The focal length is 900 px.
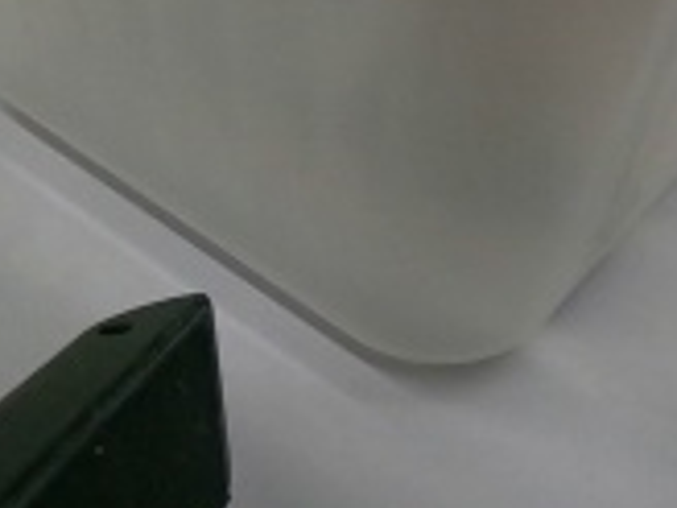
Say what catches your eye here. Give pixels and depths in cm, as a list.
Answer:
- ribbed tub wall [336, 84]: 11.3 cm

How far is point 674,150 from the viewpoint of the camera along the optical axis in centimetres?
16.6

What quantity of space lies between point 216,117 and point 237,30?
0.02 metres

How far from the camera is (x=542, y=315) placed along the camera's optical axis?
0.15 meters

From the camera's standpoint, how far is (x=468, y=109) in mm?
105

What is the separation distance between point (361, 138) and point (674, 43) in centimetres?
4.3

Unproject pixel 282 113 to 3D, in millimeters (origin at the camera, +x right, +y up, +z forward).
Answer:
(-7, 19, 125)

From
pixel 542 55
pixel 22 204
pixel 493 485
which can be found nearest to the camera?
pixel 542 55

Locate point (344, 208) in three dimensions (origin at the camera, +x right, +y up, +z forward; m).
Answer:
(0.001, 0.006, 0.129)

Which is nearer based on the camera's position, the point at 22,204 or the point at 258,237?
the point at 258,237

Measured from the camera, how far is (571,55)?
0.10 m

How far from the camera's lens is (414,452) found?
0.471ft

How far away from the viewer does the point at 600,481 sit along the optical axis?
0.463 ft

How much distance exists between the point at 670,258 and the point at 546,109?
88 millimetres

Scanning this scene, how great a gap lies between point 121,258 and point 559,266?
7.8cm

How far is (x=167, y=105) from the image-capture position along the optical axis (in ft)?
0.47

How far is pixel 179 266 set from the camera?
0.551 ft

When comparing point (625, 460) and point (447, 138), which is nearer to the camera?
point (447, 138)
